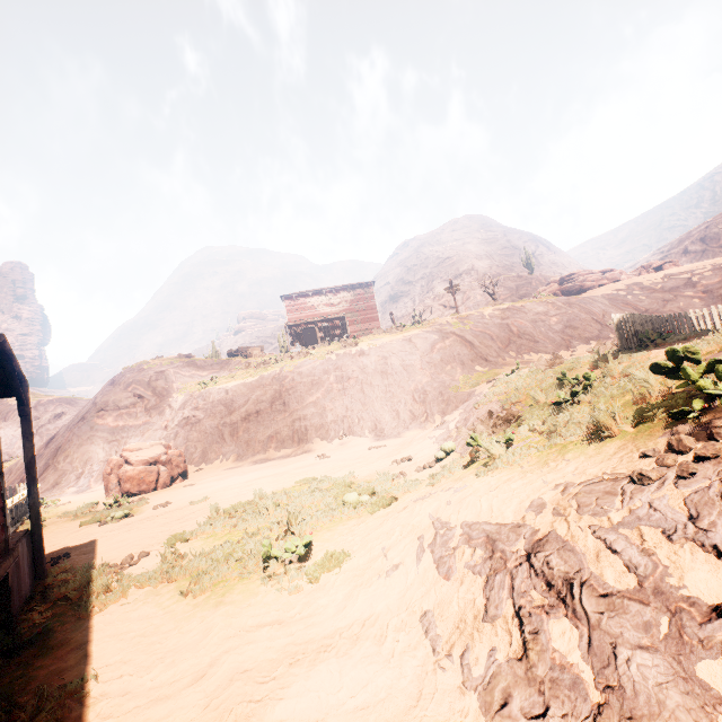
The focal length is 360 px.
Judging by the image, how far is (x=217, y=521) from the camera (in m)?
7.66

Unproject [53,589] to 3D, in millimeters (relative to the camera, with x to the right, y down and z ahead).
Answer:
(-4843, 3599, 5688)

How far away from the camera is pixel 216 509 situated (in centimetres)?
840

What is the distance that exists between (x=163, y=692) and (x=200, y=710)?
556 millimetres

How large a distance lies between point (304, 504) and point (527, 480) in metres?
5.28

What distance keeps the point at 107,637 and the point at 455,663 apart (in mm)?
4001

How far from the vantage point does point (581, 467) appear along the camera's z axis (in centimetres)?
366

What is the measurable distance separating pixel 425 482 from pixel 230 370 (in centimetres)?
2623

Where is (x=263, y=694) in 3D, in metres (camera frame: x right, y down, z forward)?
(-0.78, 2.66, 2.88)

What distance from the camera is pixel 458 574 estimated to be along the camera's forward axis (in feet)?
11.0

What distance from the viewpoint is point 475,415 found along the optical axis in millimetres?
9812

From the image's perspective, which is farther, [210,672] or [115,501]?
[115,501]

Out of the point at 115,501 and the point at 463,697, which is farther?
the point at 115,501

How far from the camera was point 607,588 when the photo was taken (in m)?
2.29

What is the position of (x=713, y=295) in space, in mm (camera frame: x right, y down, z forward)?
(23712, -4439, 24281)

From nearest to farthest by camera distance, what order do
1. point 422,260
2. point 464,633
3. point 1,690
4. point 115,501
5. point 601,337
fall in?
point 464,633
point 1,690
point 115,501
point 601,337
point 422,260

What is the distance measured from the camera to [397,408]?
19.2 metres

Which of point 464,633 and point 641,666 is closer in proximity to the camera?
point 641,666

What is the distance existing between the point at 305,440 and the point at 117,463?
8259 mm

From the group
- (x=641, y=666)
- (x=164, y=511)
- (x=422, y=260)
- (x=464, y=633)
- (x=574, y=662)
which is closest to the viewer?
(x=641, y=666)

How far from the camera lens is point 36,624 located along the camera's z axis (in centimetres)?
479

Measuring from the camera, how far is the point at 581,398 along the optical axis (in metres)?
6.09

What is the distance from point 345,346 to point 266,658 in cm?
2146
